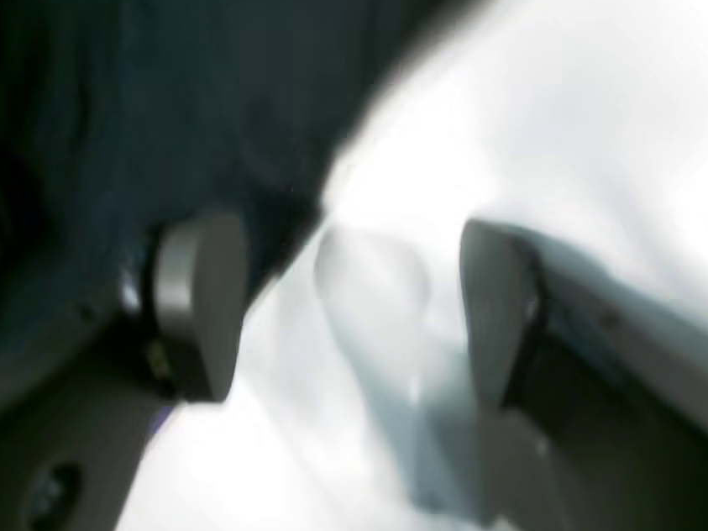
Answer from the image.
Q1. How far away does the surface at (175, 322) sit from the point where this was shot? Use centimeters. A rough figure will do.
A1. 8 cm

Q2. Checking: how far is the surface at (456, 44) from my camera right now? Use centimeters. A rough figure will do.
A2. 11 cm

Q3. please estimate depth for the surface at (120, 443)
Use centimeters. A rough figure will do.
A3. 8 cm

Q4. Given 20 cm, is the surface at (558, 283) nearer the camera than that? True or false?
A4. True

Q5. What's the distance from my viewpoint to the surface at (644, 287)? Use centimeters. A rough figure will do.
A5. 10 cm

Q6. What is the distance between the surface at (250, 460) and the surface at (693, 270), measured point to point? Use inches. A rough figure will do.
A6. 6 in

